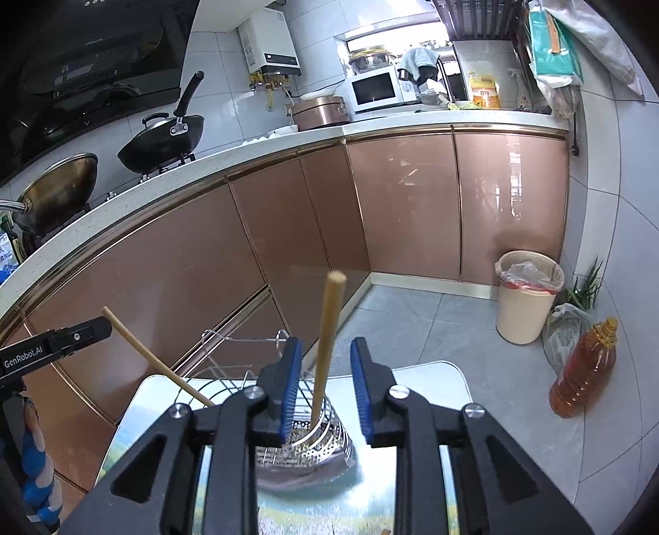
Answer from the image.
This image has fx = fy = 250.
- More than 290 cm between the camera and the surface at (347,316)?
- no
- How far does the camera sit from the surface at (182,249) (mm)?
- Roughly 480 mm from the viewpoint.
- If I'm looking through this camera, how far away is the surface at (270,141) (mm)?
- 625 mm.
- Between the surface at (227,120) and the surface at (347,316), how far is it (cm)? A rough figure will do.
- My estimate is 117 cm.
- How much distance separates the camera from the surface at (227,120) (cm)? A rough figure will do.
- I'd estimate 105 cm.
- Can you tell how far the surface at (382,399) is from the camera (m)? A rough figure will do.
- Somewhere near 0.07 m.
